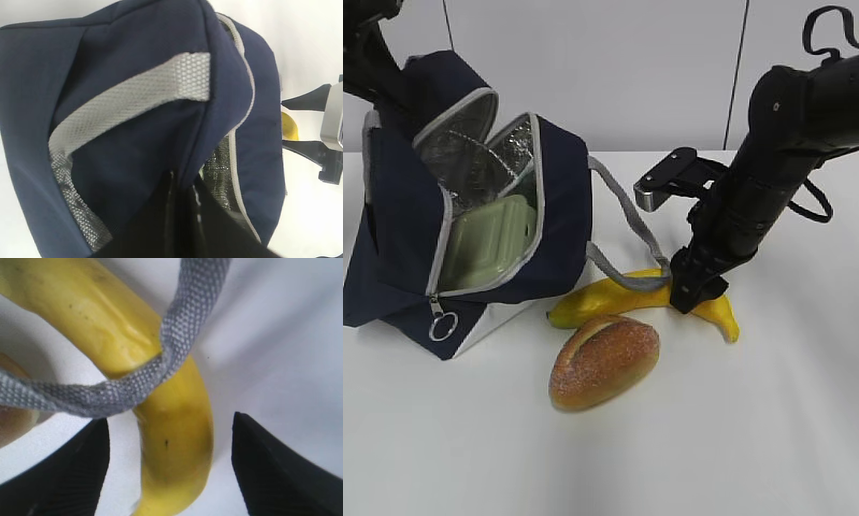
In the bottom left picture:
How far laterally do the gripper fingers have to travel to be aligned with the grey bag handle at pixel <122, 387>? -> Just about 0.019m left.
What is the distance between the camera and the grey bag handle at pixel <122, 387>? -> It's about 0.105m away.
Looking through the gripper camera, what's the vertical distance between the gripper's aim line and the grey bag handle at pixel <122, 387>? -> Nudge it 0.026m up.
